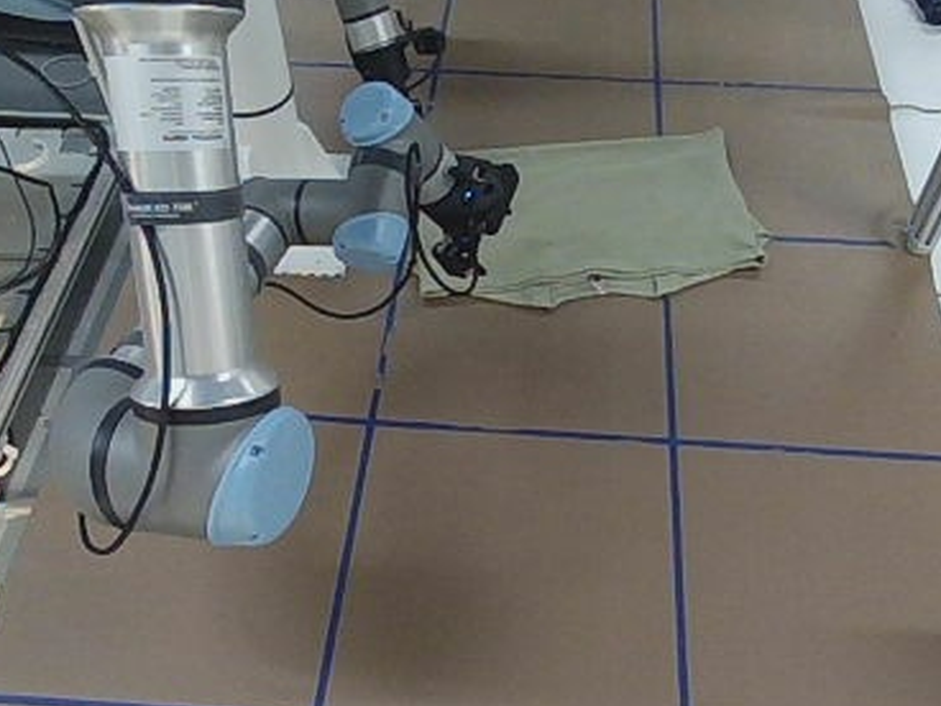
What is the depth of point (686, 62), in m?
1.727
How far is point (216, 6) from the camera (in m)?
0.637
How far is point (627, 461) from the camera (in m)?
1.220
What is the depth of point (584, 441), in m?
1.233
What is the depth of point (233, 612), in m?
1.091
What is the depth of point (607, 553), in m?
1.142
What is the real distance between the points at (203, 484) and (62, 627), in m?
0.480
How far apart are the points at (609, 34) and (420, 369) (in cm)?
88.5
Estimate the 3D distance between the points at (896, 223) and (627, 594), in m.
0.775
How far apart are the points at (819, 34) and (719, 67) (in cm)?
23.4
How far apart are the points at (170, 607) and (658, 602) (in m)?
0.568
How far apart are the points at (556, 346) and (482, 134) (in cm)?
49.8
